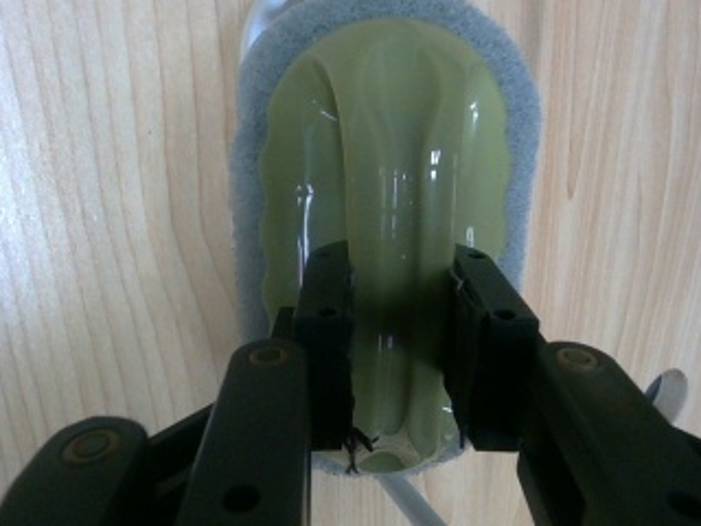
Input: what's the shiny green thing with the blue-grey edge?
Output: a scrubber with a handle
Input: how much deeper in the frame is the surface at [614, 66] than the scrubber located at [382, 143]
Give it in inches. Just the number.
Output: 5.1
Input: How far does the camera sit from the surface at [226, 66], in inches? Just the number.
Output: 5.7
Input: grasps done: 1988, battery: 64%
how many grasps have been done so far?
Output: 1988 grasps have been done so far.
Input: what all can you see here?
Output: a scrubber, black gripper jaws, bits of shiny metal, a wood-grain surface
Input: How far is the surface at [226, 66] away from the surface at [351, 207], in inches? Just the number.
Output: 3.4
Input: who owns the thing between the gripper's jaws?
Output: can't tell from the photo
